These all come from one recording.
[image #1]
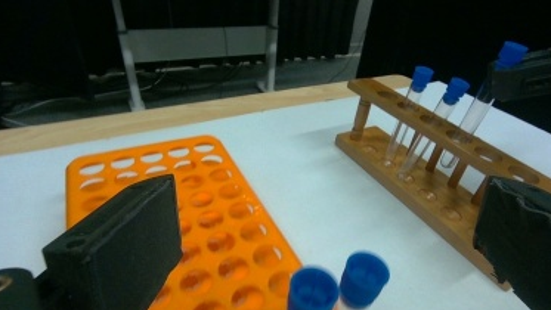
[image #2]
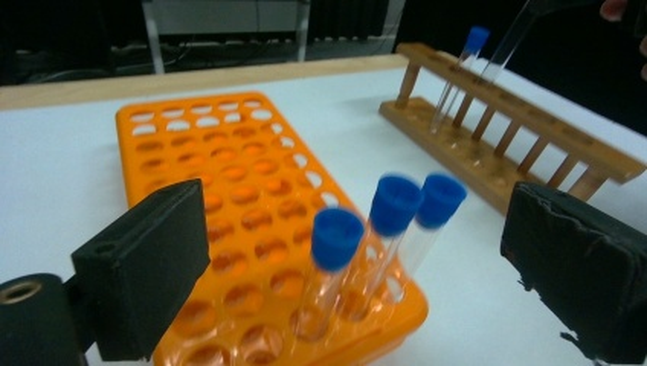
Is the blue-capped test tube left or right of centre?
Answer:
Right.
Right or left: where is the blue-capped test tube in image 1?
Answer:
Right.
